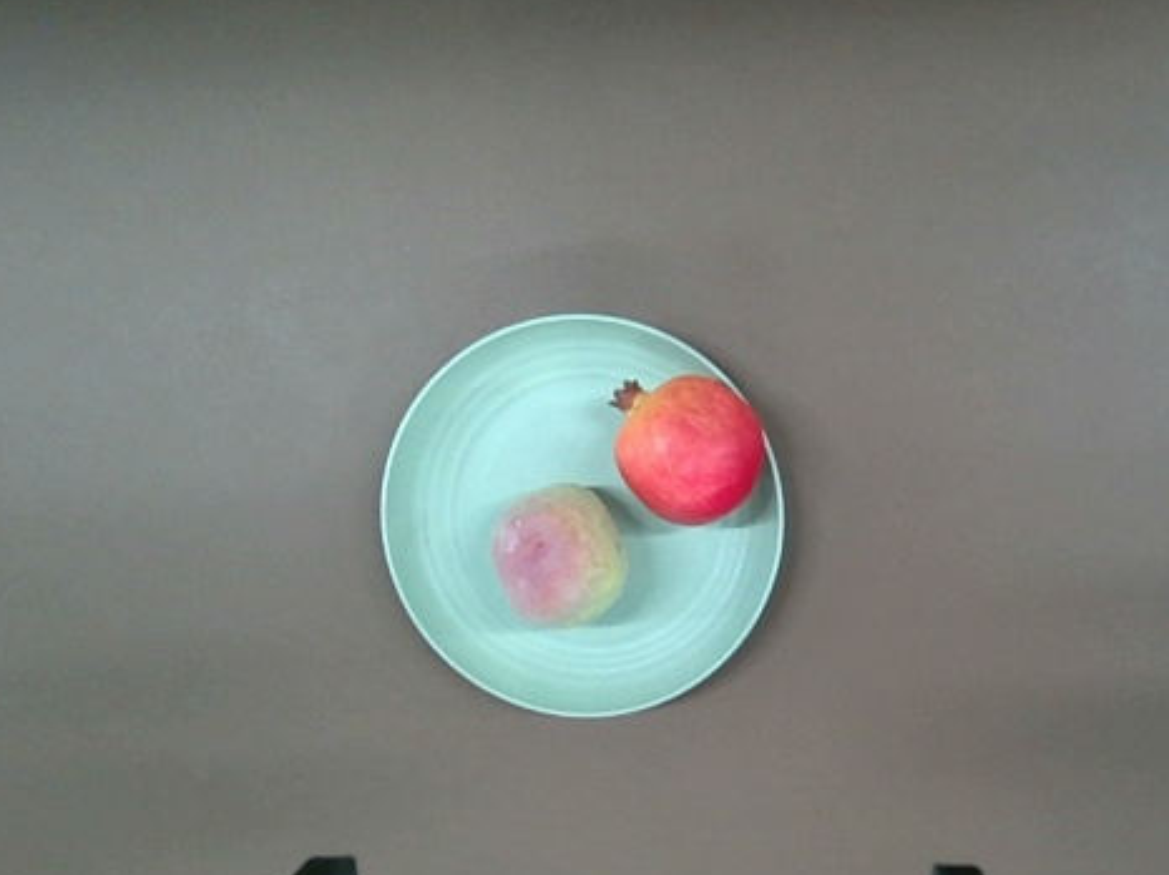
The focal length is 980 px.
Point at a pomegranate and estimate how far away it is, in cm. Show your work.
Location: (690, 448)
Edge pixels: (614, 452), (765, 445)
Span in pixels = √((765 − 614)² + (452 − 445)²) = 151 px
Physical span ≈ 7.8 cm
Depth = focal length × physical span ÷ span in pixels = 980 × 7.8 ÷ 151 = 50.6 cm
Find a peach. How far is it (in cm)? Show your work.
Location: (561, 554)
Edge pixels: (528, 495), (590, 619)
Span in pixels = √((590 − 528)² + (619 − 495)²) = 139 px
Physical span ≈ 7.3 cm
Depth = focal length × physical span ÷ span in pixels = 980 × 7.3 ÷ 139 = 51.5 cm
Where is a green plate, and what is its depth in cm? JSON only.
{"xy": [662, 629], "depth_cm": 56.9}
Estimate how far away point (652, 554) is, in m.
0.566
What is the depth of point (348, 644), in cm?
58.9
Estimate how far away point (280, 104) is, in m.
0.553
